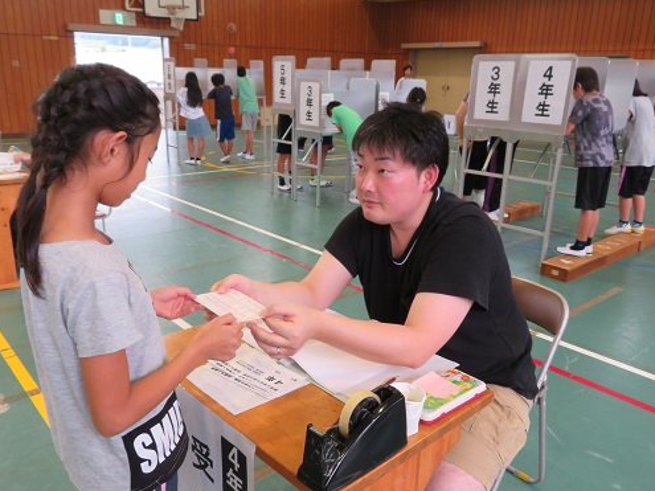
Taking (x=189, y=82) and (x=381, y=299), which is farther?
(x=189, y=82)

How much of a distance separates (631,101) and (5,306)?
5.86 m

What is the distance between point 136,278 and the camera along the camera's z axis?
1.06 metres

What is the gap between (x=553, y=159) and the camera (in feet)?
15.8

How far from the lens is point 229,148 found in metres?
10.1

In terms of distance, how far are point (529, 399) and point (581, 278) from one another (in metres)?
3.22

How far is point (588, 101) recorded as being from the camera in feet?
15.1

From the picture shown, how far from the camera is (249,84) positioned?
32.8 feet

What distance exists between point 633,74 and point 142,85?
6.45 meters

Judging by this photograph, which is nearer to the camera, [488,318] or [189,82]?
[488,318]

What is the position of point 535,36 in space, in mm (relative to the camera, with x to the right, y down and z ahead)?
(5514, -5551, 14506)

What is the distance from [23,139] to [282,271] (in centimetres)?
1058

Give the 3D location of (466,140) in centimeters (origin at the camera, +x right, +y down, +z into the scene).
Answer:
(133, -100, 522)

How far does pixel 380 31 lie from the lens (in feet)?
59.8

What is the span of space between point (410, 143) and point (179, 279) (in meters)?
3.15

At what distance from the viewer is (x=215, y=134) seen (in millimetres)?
13712

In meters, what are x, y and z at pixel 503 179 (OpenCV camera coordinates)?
(1.63, -0.61, 5.05)

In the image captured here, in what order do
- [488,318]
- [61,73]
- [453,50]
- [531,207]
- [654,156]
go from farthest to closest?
[453,50], [531,207], [654,156], [488,318], [61,73]

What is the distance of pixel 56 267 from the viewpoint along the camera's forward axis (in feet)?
3.12

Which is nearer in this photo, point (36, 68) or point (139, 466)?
point (139, 466)

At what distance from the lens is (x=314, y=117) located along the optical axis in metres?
6.72

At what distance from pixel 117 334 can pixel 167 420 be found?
0.35 metres

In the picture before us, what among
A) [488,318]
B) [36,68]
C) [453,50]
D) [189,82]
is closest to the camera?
[488,318]
